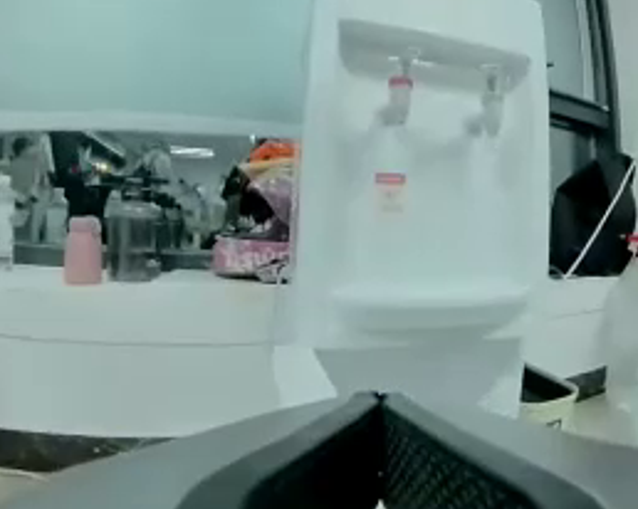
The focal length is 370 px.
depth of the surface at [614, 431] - 76.5 cm.
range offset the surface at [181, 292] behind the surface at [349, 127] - 31.9 cm.
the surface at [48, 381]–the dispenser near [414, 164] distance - 76.0 cm.
